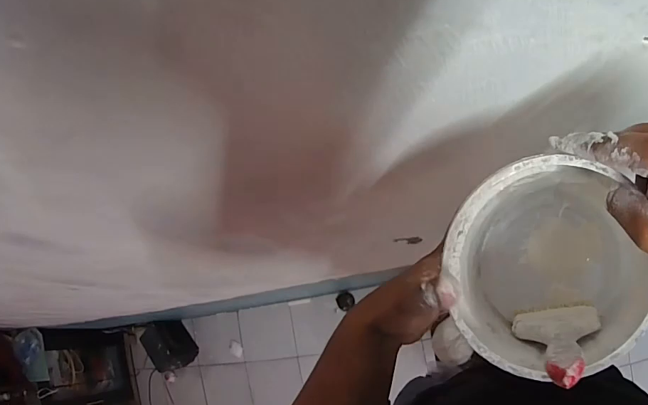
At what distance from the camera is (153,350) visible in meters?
2.055

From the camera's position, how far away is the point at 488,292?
37.9 cm

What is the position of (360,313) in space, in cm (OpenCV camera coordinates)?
(2.6, 8.3, 32.2)

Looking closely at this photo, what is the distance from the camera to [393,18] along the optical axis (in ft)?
0.638

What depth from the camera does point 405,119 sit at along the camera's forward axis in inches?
12.26

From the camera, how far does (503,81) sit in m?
0.264

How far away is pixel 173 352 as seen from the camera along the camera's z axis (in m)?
2.029

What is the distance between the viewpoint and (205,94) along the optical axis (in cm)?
23.2

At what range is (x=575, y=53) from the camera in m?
0.226

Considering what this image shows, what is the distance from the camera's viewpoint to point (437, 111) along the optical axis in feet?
0.994
